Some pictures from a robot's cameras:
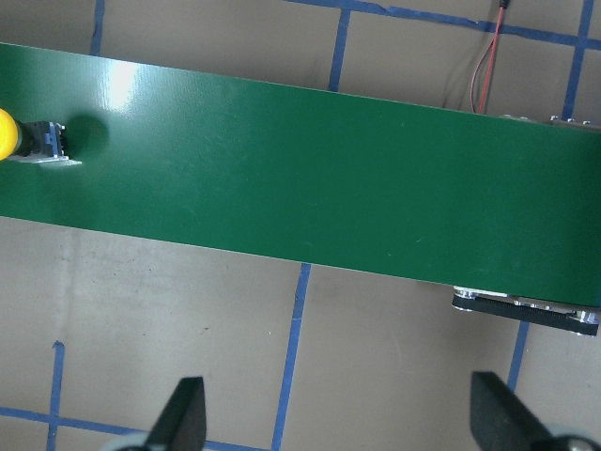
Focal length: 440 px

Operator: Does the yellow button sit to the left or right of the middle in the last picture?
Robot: left
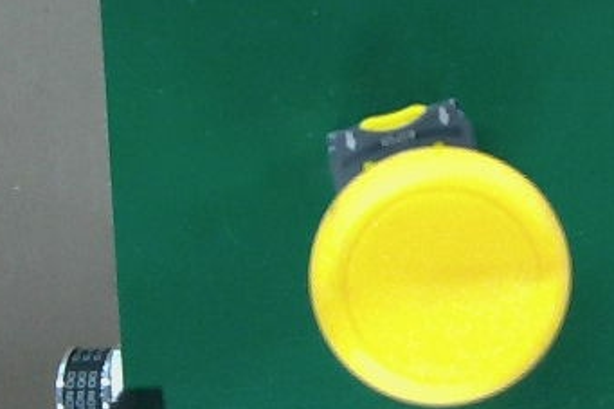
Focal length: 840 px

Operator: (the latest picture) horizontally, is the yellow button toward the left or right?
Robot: right
